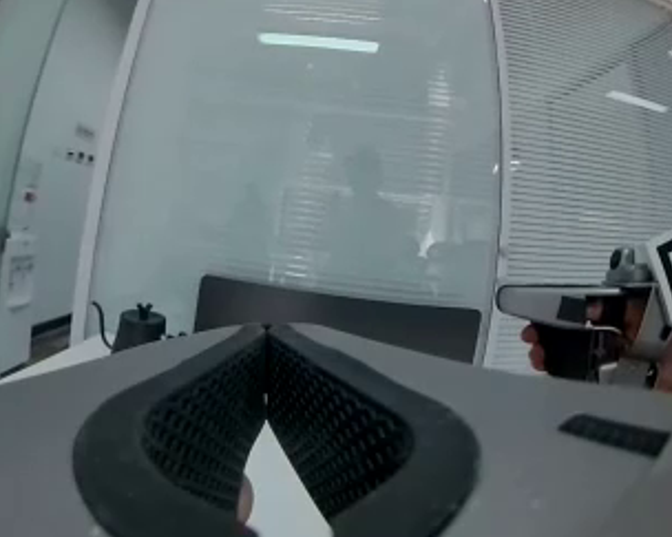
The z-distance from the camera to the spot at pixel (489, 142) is 41 in.
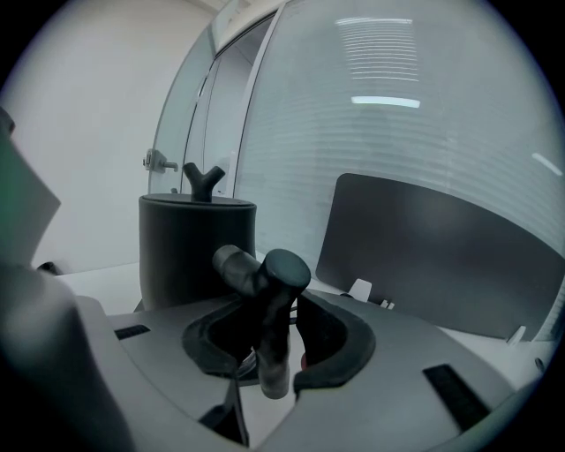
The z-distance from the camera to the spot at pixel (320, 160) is 12 in.
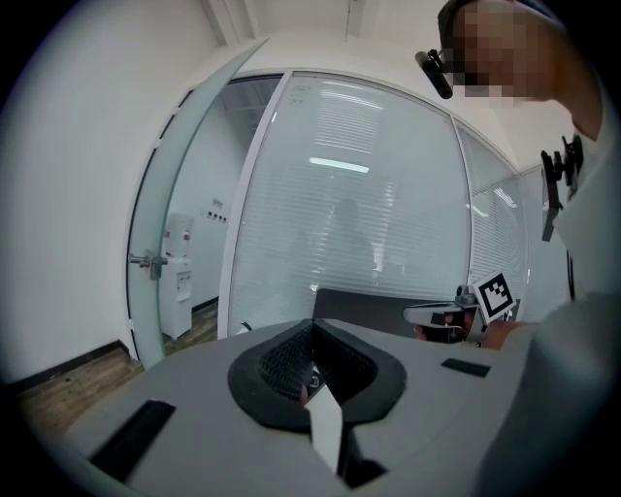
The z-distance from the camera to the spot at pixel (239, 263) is 24 in.
